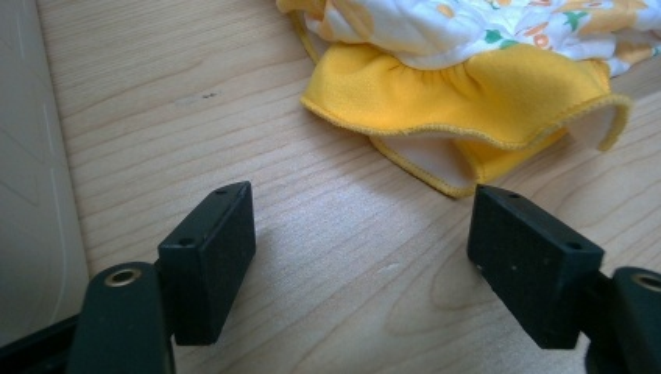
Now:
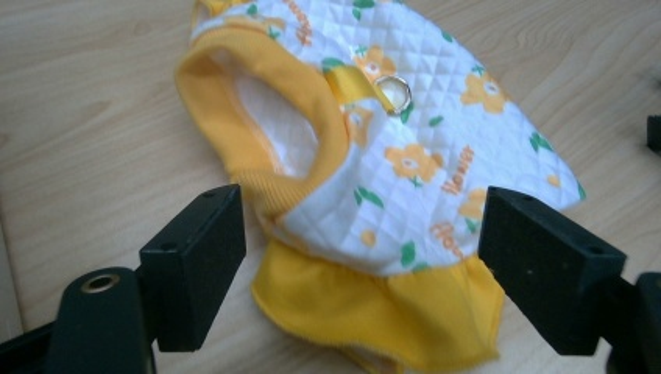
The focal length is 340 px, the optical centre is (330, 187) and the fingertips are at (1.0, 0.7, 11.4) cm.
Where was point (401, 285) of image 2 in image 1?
[487, 60]
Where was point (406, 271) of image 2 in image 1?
[492, 48]
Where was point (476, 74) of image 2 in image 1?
out of view
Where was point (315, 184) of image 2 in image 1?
out of view
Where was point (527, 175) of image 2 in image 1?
out of view
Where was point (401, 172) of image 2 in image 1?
out of view
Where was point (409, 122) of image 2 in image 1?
out of view
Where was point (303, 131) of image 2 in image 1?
out of view
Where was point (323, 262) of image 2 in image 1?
[389, 54]
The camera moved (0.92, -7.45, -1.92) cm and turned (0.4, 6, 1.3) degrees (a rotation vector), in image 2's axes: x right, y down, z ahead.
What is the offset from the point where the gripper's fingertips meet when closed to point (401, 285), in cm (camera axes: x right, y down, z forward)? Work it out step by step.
In image 1: (487, 60)
Lens distortion: small
Without the rotation = (487, 60) rotated by (-0.4, -6, -1.3) degrees = (443, 65)
Disparity in y = 65 - 285 = -220 px
Pixels from centre = 65 - 187 = -122 px
Depth = (focal length · move down - pixels from centre · move ahead) / disparity = (340 · (-7.45) - (-122) · (-1.92)) / (-220) = (-2533 - 234.24) / (-220) = -2767.24 / (-220) = 12.6 cm
Right of the camera = (x - centre x) · depth / focal length = (401 - 330) · 12.6 / 340 = 2.6 cm
Down from the camera = (y - centre y) · depth / focal length = (285 - 187) · 12.6 / 340 = 3.6 cm
Offset = (right, down, depth) - fingertips = (2.6, 3.6, 12.6) - (1.0, 0.7, 11.4) = (1.6, 2.9, 1.2) cm
Between the fingers? no
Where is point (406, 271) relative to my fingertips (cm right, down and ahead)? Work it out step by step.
In image 1: (492, 48)
Lens distortion: small
Without the rotation = (492, 48) rotated by (-0.4, -6, -1.3) degrees = (447, 53)
Disparity in y = 53 - 271 = -218 px
Pixels from centre = 53 - 187 = -134 px
Depth = (focal length · move down - pixels from centre · move ahead) / disparity = (340 · (-7.45) - (-134) · (-1.92)) / (-218) = (-2533 - 257.28) / (-218) = -2790.28 / (-218) = 12.8 cm
Right of the camera = (x - centre x) · depth / focal length = (406 - 330) · 12.8 / 340 = 2.9 cm
Down from the camera = (y - centre y) · depth / focal length = (271 - 187) · 12.8 / 340 = 3.2 cm
Offset = (right, down, depth) - fingertips = (2.9, 3.2, 12.8) - (1.0, 0.7, 11.4) = (1.9, 2.5, 1.4) cm
Between the fingers? no
